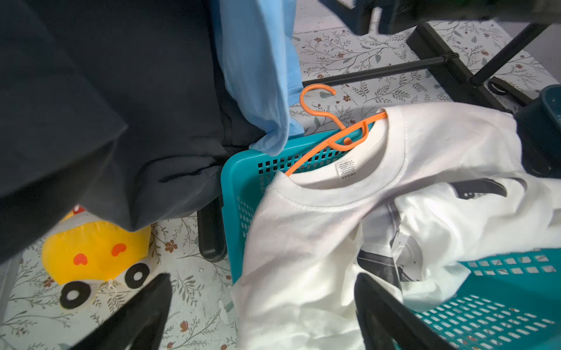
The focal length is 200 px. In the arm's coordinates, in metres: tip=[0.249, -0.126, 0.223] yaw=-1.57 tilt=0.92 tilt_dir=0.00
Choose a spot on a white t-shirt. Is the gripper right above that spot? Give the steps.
White t-shirt: pixel (334, 218)
Going straight down, the gripper lands at: (267, 280)
Offset right in the image ≈ 0.069 m
Offset up in the image ≈ 0.053 m
Image right, in the arm's axes = (cos(yaw), sin(yaw)) = (cos(-1.57), sin(-1.57)) = (0.001, -1.000)
Image up, in the arm's axes = (-sin(yaw), cos(yaw)) = (1.000, 0.001)
Move = offset right × image right + offset up × image up = 0.069 × (0.001, -1.000) + 0.053 × (1.000, 0.001) = (0.053, -0.069) m
Target = tip + move = (0.249, -0.126) + (0.053, -0.069) = (0.302, -0.195) m
Length of the move = √(0.053² + (-0.069)²) = 0.087 m
Lined up (within 0.02 m)? 0.087 ≥ 0.02, so no
